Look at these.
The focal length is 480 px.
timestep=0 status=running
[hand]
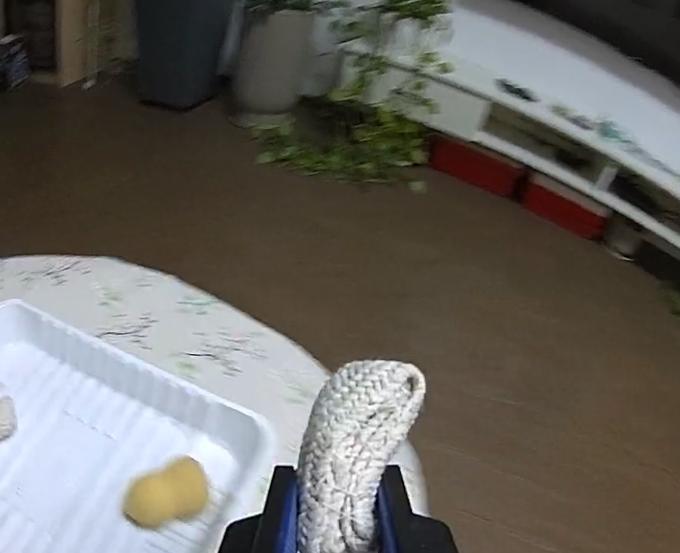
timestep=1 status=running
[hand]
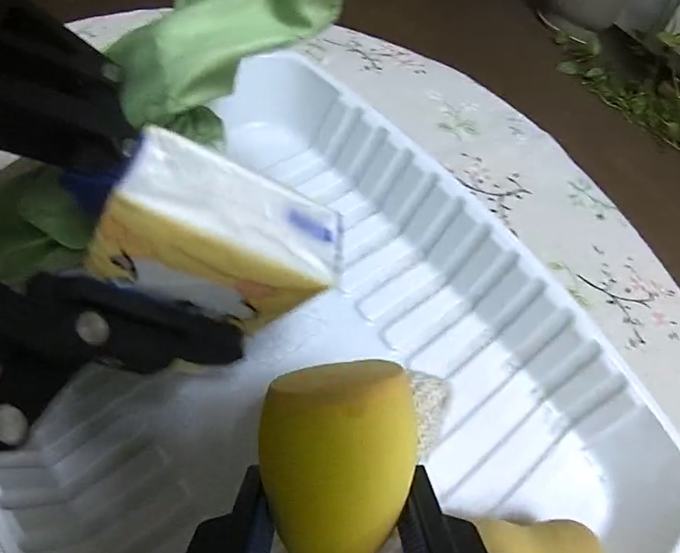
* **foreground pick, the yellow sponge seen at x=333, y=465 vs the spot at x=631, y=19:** yellow sponge seen at x=333, y=465
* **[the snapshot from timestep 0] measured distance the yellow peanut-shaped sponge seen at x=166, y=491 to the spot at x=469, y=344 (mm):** 986
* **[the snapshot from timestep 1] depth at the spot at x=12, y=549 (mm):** 89
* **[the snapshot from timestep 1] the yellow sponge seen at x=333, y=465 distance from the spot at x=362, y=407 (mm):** 14
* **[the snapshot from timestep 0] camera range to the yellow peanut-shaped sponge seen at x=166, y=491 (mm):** 257
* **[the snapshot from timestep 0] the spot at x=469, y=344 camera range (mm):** 1145
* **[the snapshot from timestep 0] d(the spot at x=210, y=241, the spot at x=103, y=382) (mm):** 935
